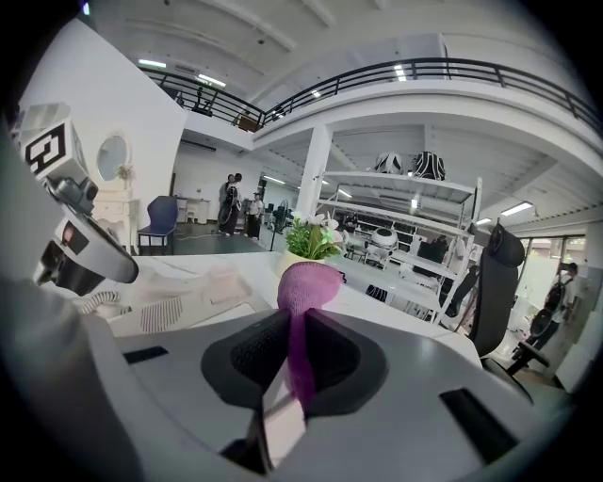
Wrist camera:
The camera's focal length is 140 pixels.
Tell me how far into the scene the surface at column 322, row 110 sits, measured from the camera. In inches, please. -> Somewhere near 70.1 in.
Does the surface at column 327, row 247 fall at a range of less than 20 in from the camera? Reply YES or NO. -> YES
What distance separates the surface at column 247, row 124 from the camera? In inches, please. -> It's roughly 130.3 in from the lens.
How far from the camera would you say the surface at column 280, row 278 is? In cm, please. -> It's about 36.5 cm away.
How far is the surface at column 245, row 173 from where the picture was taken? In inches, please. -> The depth is 183.0 in.
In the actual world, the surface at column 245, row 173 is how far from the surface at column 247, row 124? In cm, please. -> Estimated: 170.5 cm.
